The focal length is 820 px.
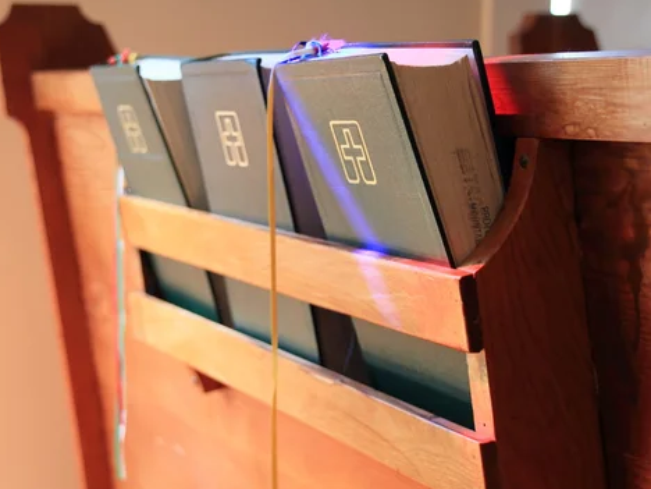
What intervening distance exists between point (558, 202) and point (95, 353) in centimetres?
85

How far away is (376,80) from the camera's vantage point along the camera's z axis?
0.53 m

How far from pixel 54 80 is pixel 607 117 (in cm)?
80

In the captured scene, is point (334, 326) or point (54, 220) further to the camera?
point (54, 220)

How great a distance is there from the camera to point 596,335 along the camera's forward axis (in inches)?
23.7

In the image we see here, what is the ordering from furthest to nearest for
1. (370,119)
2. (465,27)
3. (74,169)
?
(465,27)
(74,169)
(370,119)

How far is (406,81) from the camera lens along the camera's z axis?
53cm

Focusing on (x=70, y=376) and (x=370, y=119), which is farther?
(x=70, y=376)

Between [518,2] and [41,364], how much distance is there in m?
1.38

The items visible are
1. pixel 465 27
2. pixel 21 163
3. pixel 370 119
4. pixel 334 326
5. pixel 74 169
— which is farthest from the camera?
pixel 465 27

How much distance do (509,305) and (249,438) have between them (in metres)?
0.45

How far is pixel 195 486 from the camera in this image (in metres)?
1.05

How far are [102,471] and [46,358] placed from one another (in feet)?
0.84

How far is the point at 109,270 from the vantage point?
44.1 inches

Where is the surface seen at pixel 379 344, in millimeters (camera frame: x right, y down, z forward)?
(44, 82, 671)

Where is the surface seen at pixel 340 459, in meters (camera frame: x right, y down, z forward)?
(0.01, 0.21, 0.79)

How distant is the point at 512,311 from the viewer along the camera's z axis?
1.84ft

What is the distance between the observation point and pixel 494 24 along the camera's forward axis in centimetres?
199

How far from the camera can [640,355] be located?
575 millimetres

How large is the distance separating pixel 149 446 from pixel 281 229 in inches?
21.8

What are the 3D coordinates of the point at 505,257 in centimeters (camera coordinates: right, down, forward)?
(12, 1, 55)

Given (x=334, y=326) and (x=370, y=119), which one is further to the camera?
(x=334, y=326)

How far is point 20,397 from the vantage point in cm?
142
